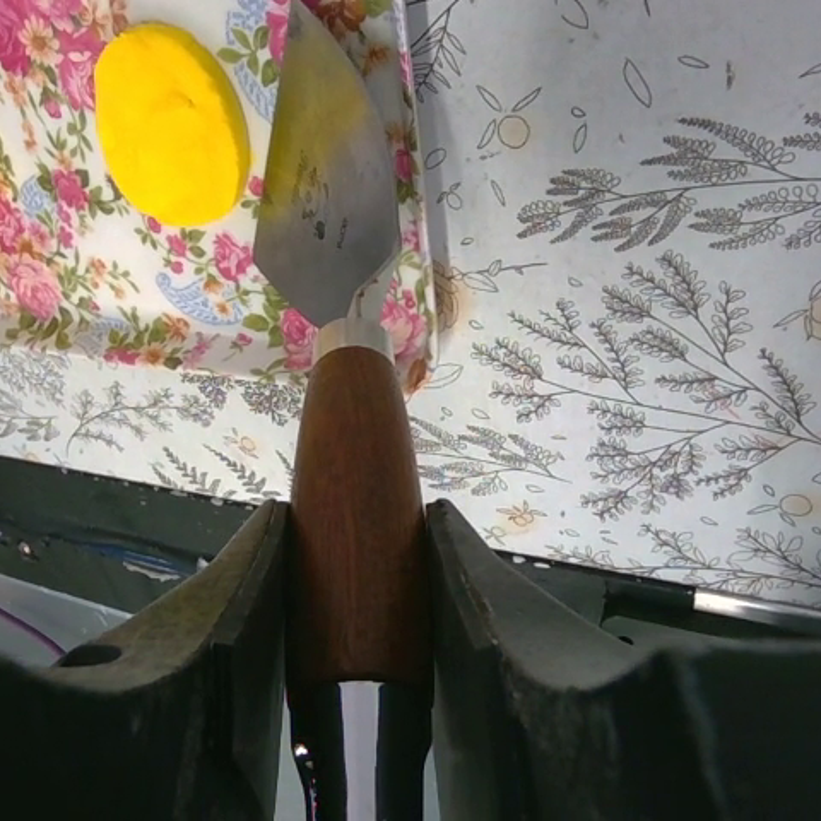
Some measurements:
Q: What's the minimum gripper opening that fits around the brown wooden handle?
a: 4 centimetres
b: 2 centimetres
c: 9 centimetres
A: b: 2 centimetres
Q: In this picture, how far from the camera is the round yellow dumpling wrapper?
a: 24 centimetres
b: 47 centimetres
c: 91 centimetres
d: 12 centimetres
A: a: 24 centimetres
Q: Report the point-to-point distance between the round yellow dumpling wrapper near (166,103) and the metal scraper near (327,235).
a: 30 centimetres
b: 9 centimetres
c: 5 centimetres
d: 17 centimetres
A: b: 9 centimetres
